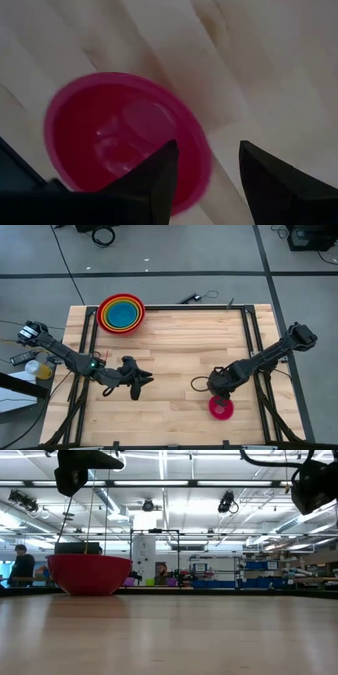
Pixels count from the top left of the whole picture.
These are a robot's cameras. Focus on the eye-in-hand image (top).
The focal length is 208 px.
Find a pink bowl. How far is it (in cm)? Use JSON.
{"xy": [117, 136], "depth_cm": 15.9}
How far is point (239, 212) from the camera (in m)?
0.208
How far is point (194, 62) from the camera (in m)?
0.152
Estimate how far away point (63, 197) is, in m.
0.034
